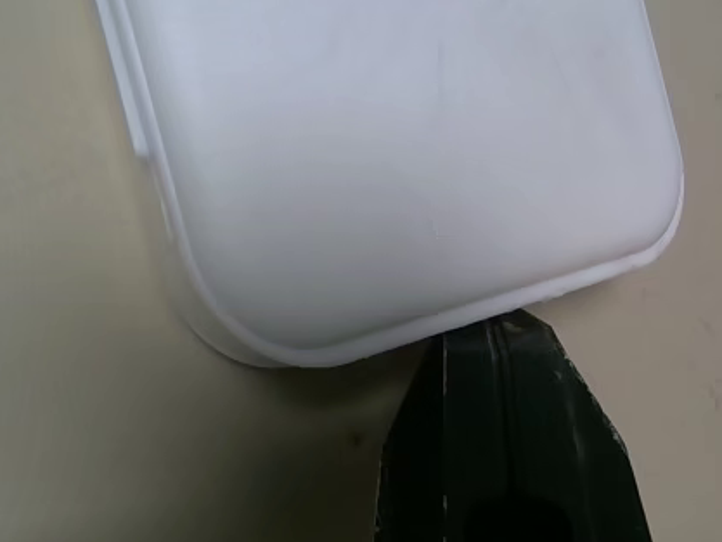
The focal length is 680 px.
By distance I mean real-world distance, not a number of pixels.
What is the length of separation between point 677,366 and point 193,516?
0.325 ft

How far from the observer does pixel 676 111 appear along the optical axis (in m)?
0.143

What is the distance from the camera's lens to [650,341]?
136 millimetres

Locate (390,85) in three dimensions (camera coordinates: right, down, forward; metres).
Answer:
(0.005, -0.029, 0.107)

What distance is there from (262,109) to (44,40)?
35mm

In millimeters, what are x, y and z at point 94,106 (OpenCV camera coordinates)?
(-40, -25, 108)

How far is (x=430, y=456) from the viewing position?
0.276 feet

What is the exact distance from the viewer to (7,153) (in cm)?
10.3

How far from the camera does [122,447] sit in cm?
10.5

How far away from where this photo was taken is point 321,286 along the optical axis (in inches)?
3.99

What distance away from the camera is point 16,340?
0.101m

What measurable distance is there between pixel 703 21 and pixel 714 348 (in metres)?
0.073

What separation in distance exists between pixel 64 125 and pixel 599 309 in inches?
3.95

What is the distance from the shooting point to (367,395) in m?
0.119

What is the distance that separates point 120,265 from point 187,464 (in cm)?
3.2

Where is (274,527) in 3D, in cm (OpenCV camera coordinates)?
(-1.4, 4.2, 11.2)

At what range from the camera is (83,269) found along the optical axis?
4.15 inches
